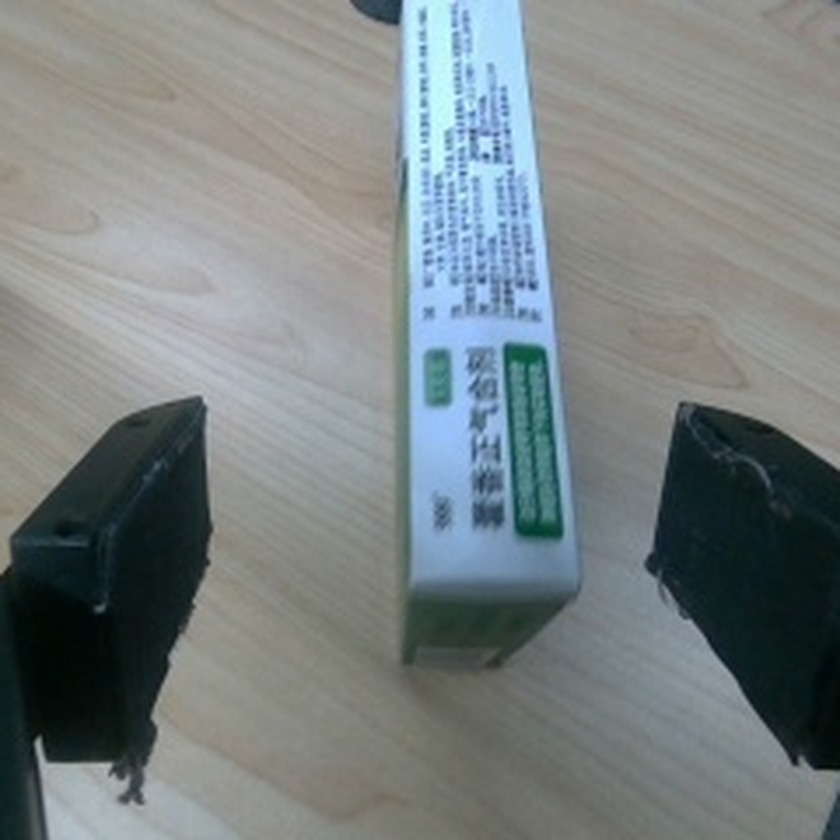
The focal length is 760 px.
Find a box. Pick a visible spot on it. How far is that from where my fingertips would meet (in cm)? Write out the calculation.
Where the fingertips would meet: pixel (419, 463), depth ≈ 11.2 cm
Box: pixel (491, 568), depth ≈ 12.2 cm
Ahead = object depth − fingertip depth = 12.2 − 11.2 = 1.0 cm
Right of the fingertips ≈ 1.2 cm
Down from the fingertips ≈ 1.7 cm
Straight-line distance = √(ahead² + right² + down²) = √(1.0² + 1.2² + 1.7²) = 2.3 cm
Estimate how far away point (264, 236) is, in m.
0.264
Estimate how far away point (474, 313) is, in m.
0.137
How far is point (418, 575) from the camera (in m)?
0.123
